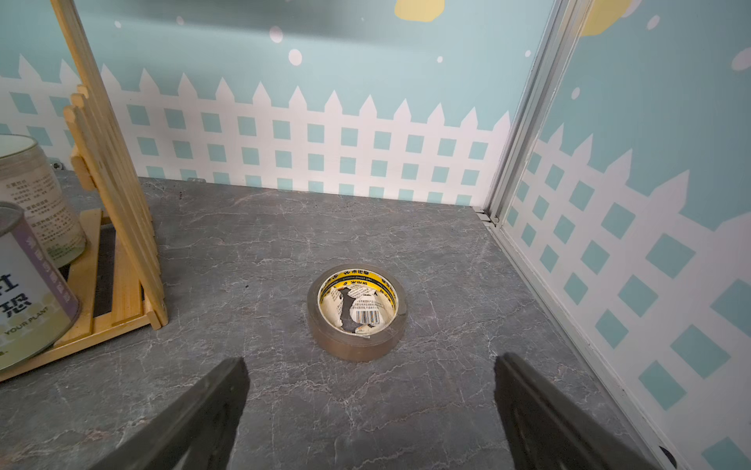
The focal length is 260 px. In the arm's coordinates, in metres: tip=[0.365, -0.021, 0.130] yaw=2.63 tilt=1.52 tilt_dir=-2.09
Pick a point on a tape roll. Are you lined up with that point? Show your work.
Tape roll: at (358, 348)
Where the gripper would land if lowered vertically: below the picture
Gap right in the picture ≈ -0.001 m
Gap up in the picture ≈ 0.090 m
Picture right, in the arm's axes = (cos(yaw), sin(yaw)) = (cos(2.63), sin(2.63)) = (-0.872, 0.490)
Picture up, in the arm's axes = (-sin(yaw), cos(yaw)) = (-0.490, -0.872)
Move = gap right × picture right + gap up × picture up = -0.001 × (-0.872, 0.490) + 0.090 × (-0.490, -0.872) = (-0.043, -0.079) m
New position = tip + move = (0.365, -0.021) + (-0.043, -0.079) = (0.322, -0.100) m
Distance to move = √((-0.043)² + (-0.079)²) = 0.090 m
Lined up (within 0.02 m)? 0.090 ≥ 0.02, so no
